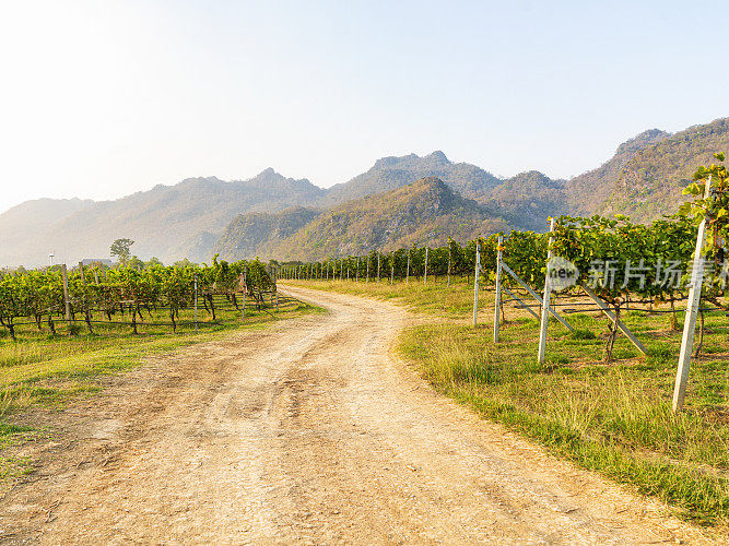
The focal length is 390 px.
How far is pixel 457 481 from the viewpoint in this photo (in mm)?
4528

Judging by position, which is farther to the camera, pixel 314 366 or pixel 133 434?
pixel 314 366

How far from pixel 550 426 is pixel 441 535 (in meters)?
2.99

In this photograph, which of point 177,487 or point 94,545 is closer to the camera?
point 94,545

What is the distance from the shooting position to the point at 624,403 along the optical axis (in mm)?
6159

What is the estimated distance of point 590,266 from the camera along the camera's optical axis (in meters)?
9.85

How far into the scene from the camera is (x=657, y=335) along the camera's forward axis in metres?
11.9

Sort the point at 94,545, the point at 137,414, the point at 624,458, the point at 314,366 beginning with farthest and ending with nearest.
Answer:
the point at 314,366 > the point at 137,414 > the point at 624,458 > the point at 94,545

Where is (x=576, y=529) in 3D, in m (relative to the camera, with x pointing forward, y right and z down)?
(3.65, 1.92, 2.34)

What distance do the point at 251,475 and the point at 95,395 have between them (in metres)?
4.87

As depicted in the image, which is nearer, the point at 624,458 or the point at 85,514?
the point at 85,514

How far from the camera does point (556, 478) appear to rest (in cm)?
457

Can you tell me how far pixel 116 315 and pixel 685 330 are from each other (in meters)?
26.8

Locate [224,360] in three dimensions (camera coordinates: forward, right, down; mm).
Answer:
(10887, -3936, 2475)

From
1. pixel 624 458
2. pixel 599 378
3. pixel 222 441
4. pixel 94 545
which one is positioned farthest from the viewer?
pixel 599 378

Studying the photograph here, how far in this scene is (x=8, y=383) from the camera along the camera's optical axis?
25.3 feet

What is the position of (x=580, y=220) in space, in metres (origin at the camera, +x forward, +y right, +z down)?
(9.79, 5.27, -1.29)

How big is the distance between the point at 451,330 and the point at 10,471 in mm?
12546

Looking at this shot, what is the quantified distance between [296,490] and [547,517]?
2.51m

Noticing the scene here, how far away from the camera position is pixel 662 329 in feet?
42.0

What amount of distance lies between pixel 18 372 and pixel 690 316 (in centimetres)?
1347

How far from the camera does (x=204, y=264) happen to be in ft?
75.9

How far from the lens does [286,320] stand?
20046mm
